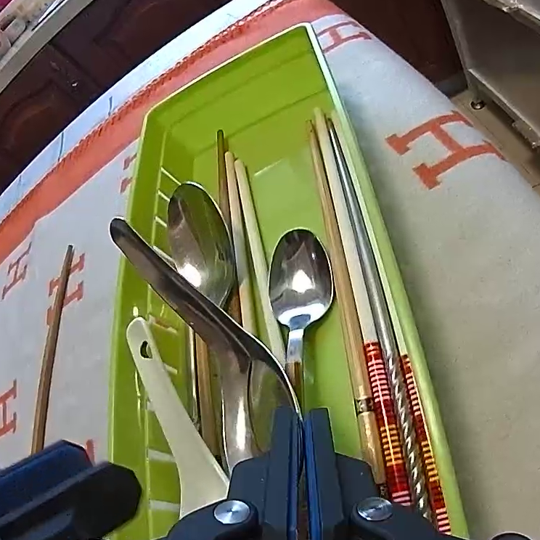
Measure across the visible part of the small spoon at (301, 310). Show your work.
Real span ≈ 7.2 cm
Endpoints: (301, 229), (301, 398)
Apparent span = 398 - 229 = 169 px
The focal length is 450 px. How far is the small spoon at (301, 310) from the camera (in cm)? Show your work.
Distance = focal length * real span / apparent span = 450 * 7.2 / 169 = 19.2 cm
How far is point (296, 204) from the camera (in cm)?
22.0
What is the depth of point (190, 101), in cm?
25.3
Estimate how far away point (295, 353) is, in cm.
17.7
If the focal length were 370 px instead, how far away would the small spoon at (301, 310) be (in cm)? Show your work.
Distance = focal length * real span / apparent span = 370 * 7.2 / 169 = 15.8 cm
